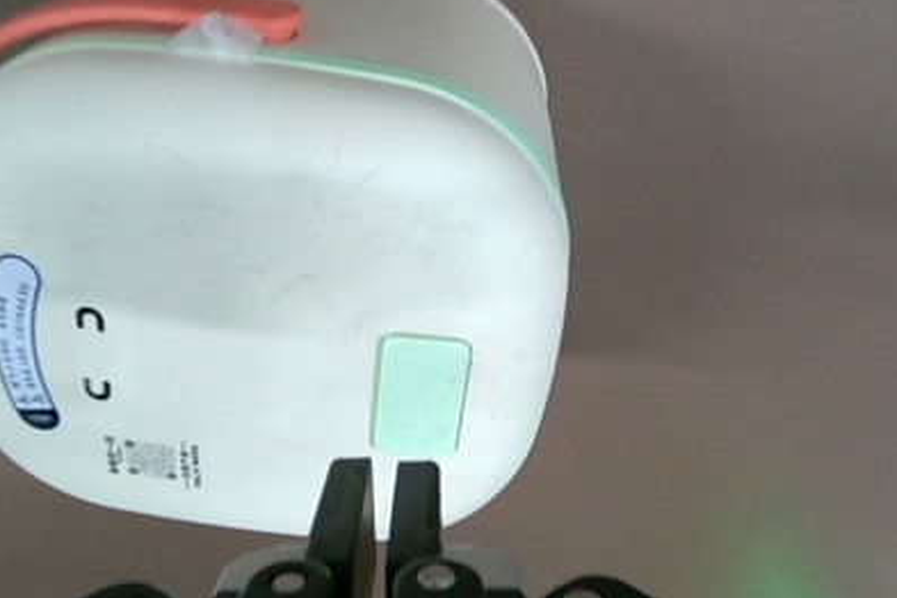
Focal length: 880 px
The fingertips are 0.27 meters off the table.
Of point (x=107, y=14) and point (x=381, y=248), point (x=107, y=14) is lower.
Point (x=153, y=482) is 0.18 meters above the table.
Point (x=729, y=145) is 0.00 meters above the table.
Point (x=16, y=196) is 0.18 meters above the table.
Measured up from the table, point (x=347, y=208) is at 0.18 meters.
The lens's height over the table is 0.38 meters.
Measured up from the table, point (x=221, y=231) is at 0.18 meters.
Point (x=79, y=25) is 0.14 meters above the table.
